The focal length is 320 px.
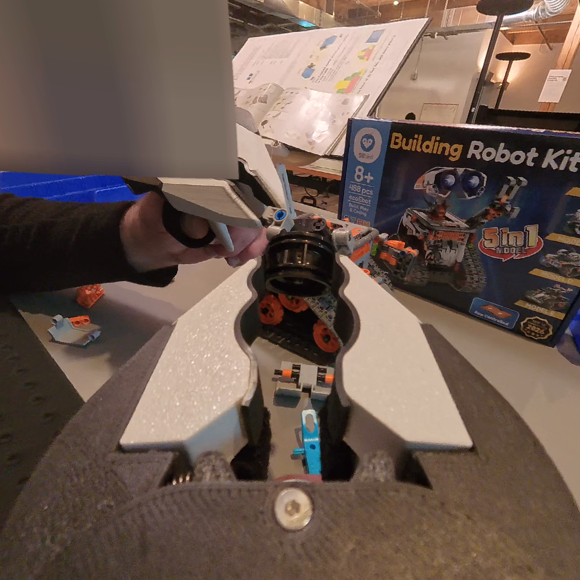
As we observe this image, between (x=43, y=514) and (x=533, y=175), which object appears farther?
(x=533, y=175)

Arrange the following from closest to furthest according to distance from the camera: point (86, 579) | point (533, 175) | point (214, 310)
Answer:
point (86, 579), point (214, 310), point (533, 175)

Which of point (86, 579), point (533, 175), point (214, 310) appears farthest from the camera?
point (533, 175)

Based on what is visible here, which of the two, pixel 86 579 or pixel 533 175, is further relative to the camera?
pixel 533 175

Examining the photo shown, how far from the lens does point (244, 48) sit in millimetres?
740

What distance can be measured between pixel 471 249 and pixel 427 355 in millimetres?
369

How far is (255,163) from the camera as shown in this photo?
165mm

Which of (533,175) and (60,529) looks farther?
(533,175)

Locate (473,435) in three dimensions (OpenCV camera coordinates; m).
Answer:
(0.037, 0.029, 0.064)

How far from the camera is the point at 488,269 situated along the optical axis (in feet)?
1.26

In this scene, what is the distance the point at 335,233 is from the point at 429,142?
1.029 feet

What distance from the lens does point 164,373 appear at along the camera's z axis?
7.7 centimetres

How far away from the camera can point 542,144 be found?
31.1cm

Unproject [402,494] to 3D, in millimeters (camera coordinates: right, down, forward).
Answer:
(18, 33, 51)

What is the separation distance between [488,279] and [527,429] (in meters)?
0.38

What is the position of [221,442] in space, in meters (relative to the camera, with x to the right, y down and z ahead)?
(-0.014, 0.032, 0.069)

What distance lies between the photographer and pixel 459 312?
431 millimetres

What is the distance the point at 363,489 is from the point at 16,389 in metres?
0.30

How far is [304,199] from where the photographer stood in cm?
300.9

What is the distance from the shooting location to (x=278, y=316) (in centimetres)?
35.6

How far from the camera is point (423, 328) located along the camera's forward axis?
0.09 m

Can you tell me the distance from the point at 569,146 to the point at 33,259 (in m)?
0.54

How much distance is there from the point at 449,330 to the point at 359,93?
0.39 meters
